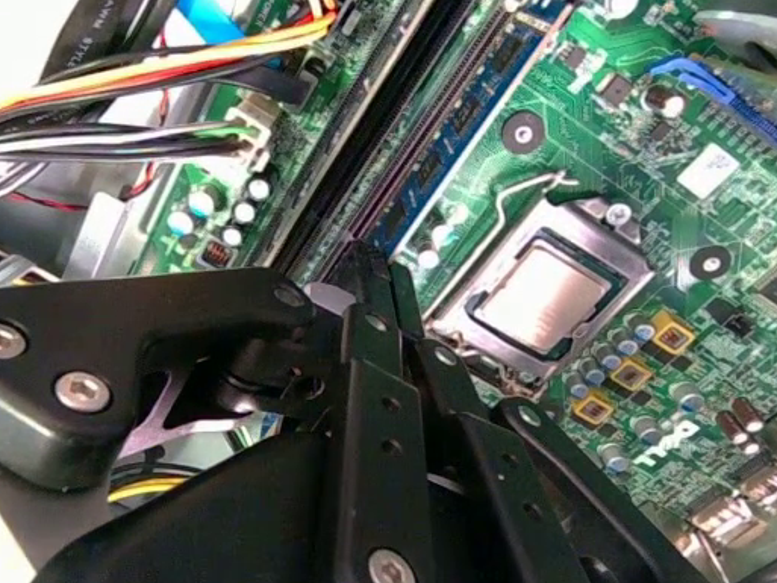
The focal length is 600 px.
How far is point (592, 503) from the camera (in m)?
0.105
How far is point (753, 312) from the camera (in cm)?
19.4
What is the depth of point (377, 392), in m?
0.096
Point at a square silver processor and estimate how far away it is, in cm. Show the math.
Position in the image: (549, 296)
Edges: (511, 337), (576, 264)
Apparent size = √((576 − 511)² + (337 − 264)²) = 98 px
True size ≈ 3.2 cm
Distance = focal length × true size / apparent size = 600 × 3.2 / 98 = 19.6 cm
